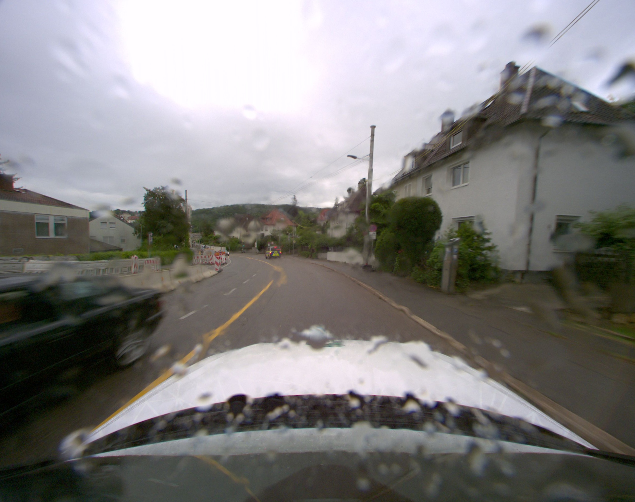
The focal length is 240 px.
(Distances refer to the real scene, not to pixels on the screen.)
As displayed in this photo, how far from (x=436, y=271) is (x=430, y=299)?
210 cm

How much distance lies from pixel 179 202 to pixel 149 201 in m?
5.78

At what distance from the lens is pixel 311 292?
334 inches

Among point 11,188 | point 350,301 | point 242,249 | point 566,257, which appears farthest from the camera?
point 242,249

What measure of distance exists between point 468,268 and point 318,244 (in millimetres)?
24813

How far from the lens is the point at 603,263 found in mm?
8013

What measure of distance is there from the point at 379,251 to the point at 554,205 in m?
8.20

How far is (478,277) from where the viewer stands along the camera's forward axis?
9.13m

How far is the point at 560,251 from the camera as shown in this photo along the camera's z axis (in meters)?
9.41

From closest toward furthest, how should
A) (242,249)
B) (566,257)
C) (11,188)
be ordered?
(566,257) < (11,188) < (242,249)

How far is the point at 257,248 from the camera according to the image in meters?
64.2

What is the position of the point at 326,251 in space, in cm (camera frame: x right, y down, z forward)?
(65, 23, 3395)

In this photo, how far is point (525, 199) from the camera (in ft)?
29.7

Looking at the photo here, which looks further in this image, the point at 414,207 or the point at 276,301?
the point at 414,207

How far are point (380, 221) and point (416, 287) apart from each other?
24.8ft

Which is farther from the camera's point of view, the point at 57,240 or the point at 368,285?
the point at 57,240

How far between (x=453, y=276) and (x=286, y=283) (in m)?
6.68

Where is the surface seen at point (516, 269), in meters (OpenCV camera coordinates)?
(7.66, 0.77, 9.36)

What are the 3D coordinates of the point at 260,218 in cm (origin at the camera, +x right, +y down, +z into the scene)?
(-2025, -1006, 7767)

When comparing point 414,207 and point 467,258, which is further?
point 414,207

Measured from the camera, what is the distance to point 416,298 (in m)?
6.70

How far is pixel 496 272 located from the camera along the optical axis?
9057 millimetres

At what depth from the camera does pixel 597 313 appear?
5.88m
